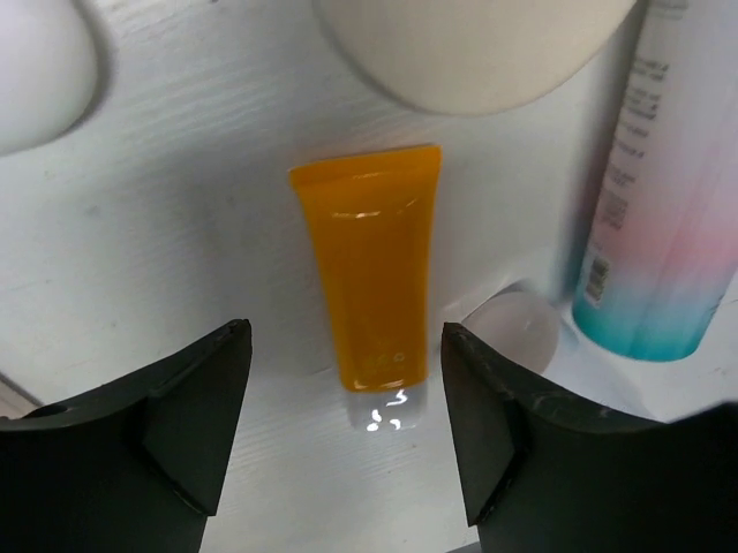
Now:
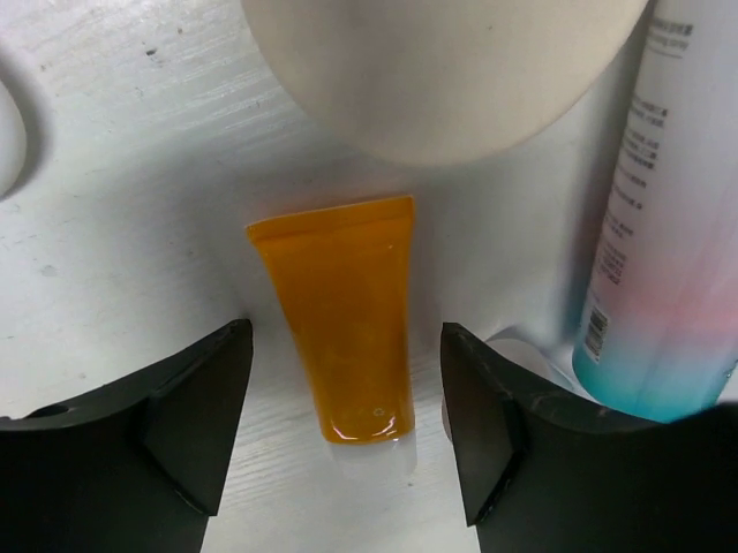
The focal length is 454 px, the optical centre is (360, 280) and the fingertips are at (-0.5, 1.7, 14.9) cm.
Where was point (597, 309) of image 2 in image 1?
[599, 256]
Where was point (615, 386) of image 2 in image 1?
[613, 325]
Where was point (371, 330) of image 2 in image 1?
[398, 276]
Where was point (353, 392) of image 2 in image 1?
[376, 338]
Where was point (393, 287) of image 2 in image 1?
[420, 234]
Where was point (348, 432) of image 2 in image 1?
[367, 380]
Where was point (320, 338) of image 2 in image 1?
[349, 284]
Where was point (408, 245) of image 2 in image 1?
[434, 195]
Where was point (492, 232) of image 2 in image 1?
[507, 186]
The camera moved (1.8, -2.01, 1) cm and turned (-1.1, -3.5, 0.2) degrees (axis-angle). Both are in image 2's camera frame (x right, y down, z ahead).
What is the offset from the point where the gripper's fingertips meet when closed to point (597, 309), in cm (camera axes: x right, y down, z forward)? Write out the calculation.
Match in image 1: (599, 256)
Lens distortion: small
Corrected for the turn = (599, 256) rotated by (1.1, 3.5, -0.2) degrees = (636, 245)
Parallax in y = 245 - 309 = -64 px
Pixels from centre = 245 - 280 = -35 px
Depth = (focal length * move down - pixels from centre * move ahead) / parallax = (454 * (-2.01) - (-35) * 1) / (-64) = (-912.54 - (-35)) / (-64) = -877.54 / (-64) = 13.7 cm
Right of the camera = (x - centre x) * depth / focal length = (597 - 360) * 13.7 / 454 = 7.2 cm
Down from the camera = (y - centre y) * depth / focal length = (309 - 280) * 13.7 / 454 = 0.9 cm
Offset = (right, down, depth) - fingertips = (7.2, 0.9, 13.7) - (-0.5, 1.7, 14.9) = (7.7, -0.8, -1.2) cm
Between the fingers? no
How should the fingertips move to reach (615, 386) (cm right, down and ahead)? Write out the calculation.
Match in image 1: (613, 325)
Lens distortion: small
Corrected for the turn = (613, 325) rotated by (1.1, 3.5, -0.2) degrees = (650, 317)
Parallax in y = 317 - 386 = -69 px
Pixels from centre = 317 - 280 = 37 px
Depth = (focal length * move down - pixels from centre * move ahead) / parallax = (454 * (-2.01) - 37 * 1) / (-69) = (-912.54 - 37) / (-69) = -949.54 / (-69) = 13.8 cm
Right of the camera = (x - centre x) * depth / focal length = (615 - 360) * 13.8 / 454 = 7.8 cm
Down from the camera = (y - centre y) * depth / focal length = (386 - 280) * 13.8 / 454 = 3.2 cm
Offset = (right, down, depth) - fingertips = (7.8, 3.2, 13.8) - (-0.5, 1.7, 14.9) = (8.3, 1.5, -1.1) cm
Between the fingers? no
